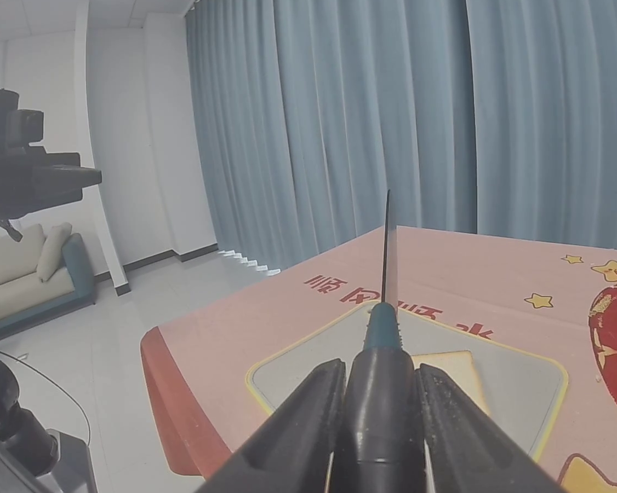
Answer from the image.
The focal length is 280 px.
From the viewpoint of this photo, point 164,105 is ten feet away.
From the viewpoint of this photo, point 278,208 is seven feet away.
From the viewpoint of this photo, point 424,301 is one foot away.
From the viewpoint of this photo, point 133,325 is seven feet away.
